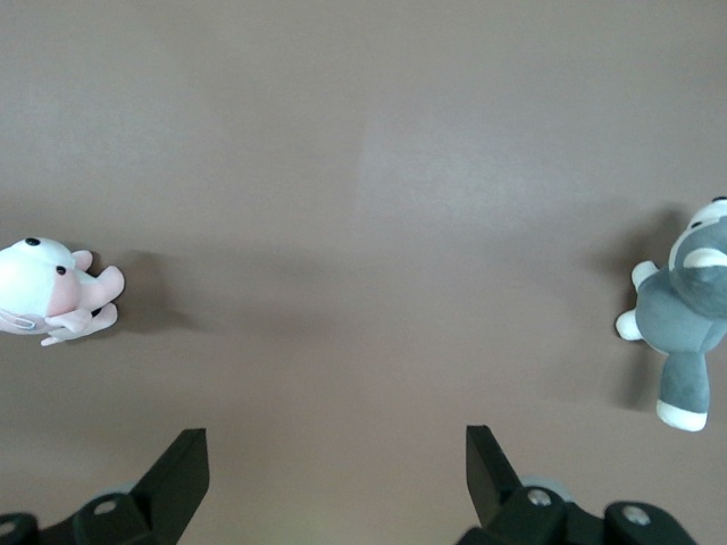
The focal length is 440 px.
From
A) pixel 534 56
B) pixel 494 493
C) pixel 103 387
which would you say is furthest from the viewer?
pixel 103 387

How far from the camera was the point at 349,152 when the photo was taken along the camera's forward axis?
0.602 metres

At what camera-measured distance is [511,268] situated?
0.616 m

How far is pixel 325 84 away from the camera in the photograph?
59.1 cm

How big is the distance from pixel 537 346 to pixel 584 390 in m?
0.096

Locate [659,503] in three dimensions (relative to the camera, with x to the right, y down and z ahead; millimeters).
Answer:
(441, 345, 655)

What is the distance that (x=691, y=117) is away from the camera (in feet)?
1.898

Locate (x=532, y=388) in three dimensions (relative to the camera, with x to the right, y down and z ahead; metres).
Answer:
(0.242, 0.167, 0.639)

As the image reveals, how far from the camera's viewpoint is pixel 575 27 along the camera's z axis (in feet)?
1.868

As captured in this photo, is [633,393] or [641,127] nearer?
[641,127]

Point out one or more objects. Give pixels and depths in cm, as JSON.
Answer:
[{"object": "grey-and-white plush husky", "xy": [688, 330], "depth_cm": 52.8}, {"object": "small pale pink-and-white plush animal", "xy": [52, 293], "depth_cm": 50.1}]

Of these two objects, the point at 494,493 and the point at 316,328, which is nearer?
the point at 494,493

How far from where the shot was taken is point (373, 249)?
61.9 cm

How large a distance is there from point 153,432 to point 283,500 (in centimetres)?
22.6

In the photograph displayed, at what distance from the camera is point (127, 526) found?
96 mm

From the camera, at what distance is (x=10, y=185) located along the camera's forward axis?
2.047 feet

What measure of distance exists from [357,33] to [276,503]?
69.7 centimetres

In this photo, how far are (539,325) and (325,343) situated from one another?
0.307 m
